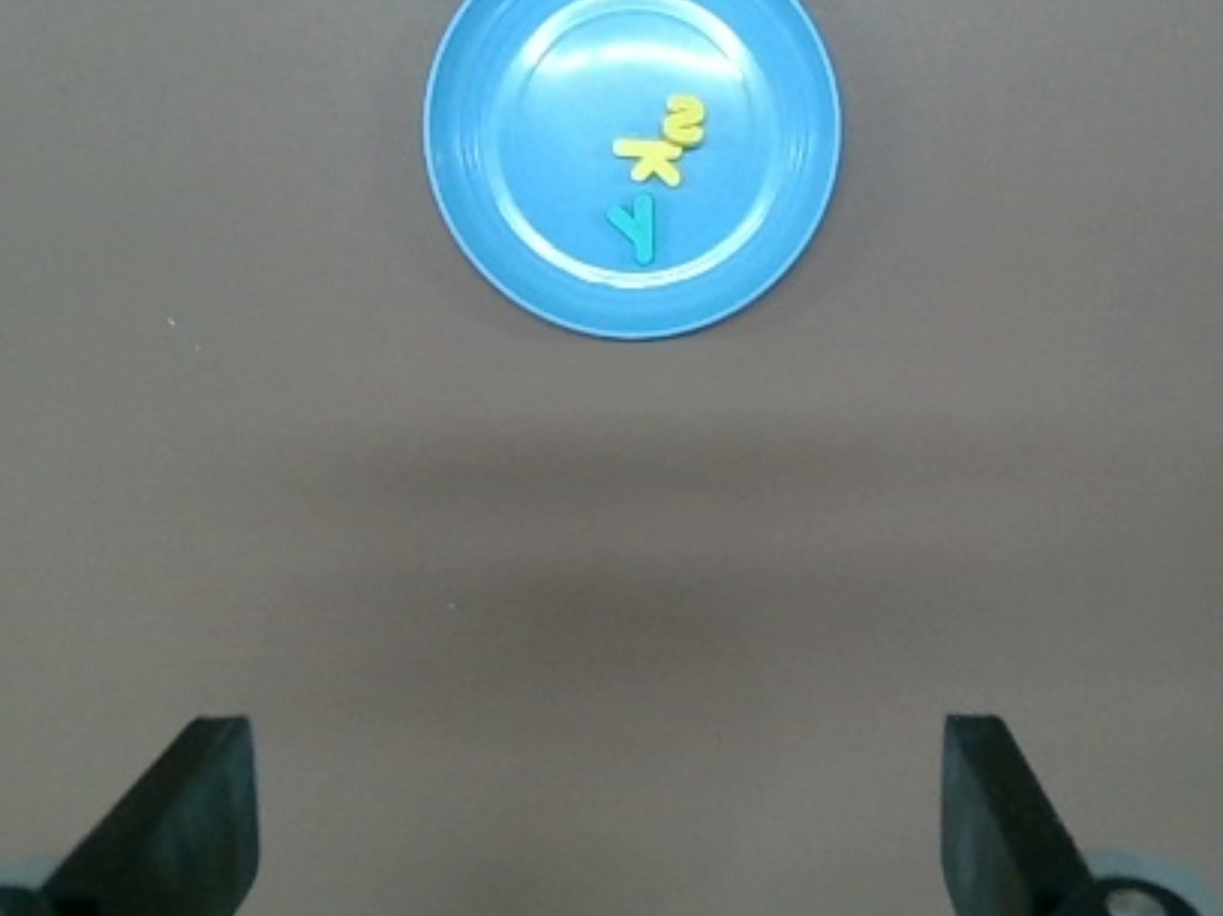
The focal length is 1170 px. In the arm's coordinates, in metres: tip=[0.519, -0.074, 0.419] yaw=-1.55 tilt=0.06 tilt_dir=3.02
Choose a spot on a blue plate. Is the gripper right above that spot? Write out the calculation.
Blue plate: pixel (629, 91)
Going straight down, the gripper lands at: (662, 309)
Gap right in the picture ~ -0.014 m
Gap up in the picture ~ 0.105 m
Picture right, in the arm's axes = (cos(yaw), sin(yaw)) = (cos(-1.55), sin(-1.55)) = (0.021, -1.000)
Picture up, in the arm's axes = (-sin(yaw), cos(yaw)) = (1.000, 0.021)
Move = gap right * picture right + gap up * picture up = -0.014 * (0.021, -1.000) + 0.105 * (1.000, 0.021) = (0.105, 0.016) m
Target = tip + move = (0.519, -0.074) + (0.105, 0.016) = (0.624, -0.058) m
Distance to move = sqrt(0.105**2 + 0.016**2) = 0.106 m
Lined up (within 0.02 m)? 0.106 >= 0.02, so no
